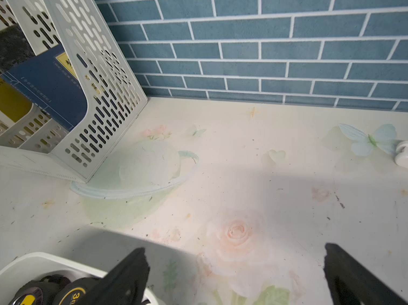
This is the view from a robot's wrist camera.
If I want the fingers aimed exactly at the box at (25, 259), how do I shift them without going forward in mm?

271 mm left and 139 mm down

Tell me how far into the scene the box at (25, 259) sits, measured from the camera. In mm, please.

237 mm

